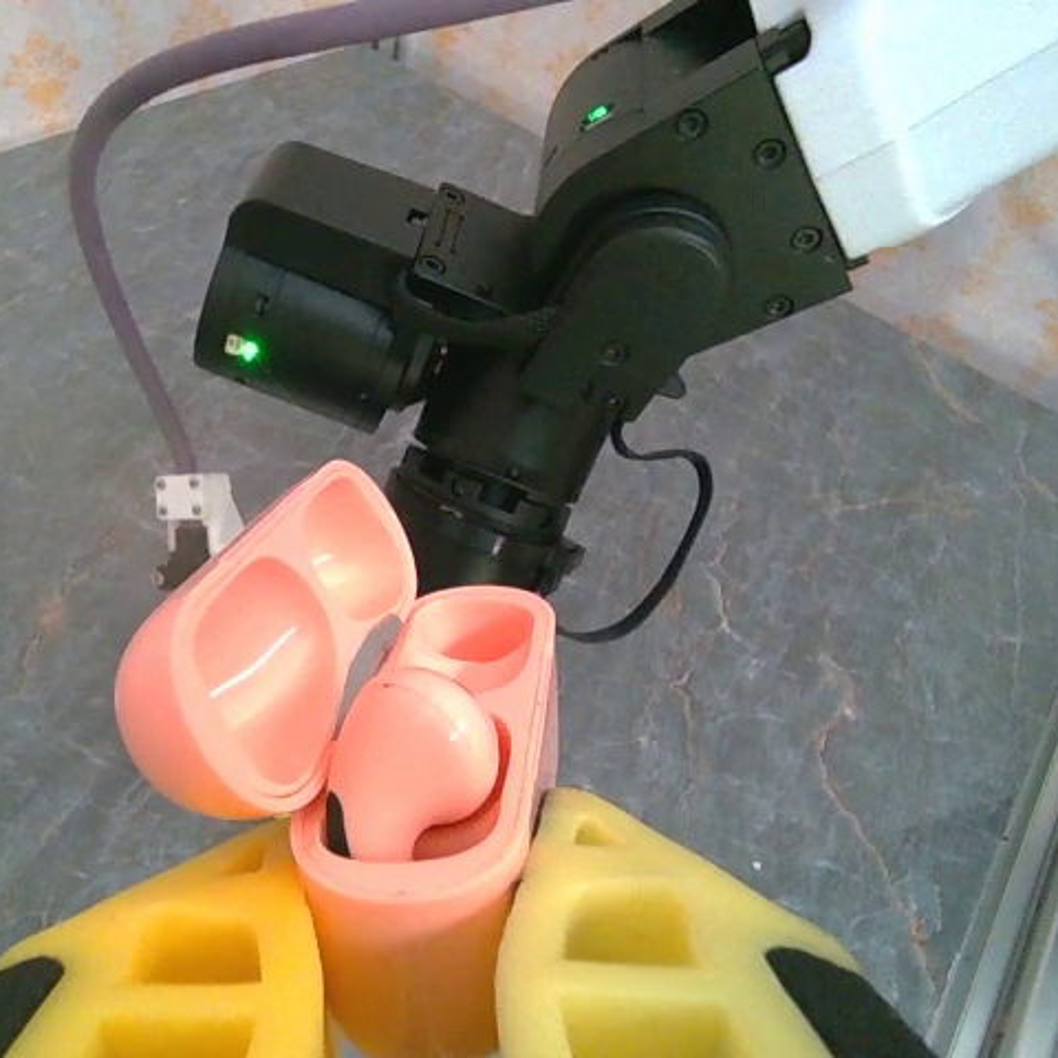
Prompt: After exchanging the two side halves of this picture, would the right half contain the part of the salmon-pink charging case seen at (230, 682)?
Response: yes

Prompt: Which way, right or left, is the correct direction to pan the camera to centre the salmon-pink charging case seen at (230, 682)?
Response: left

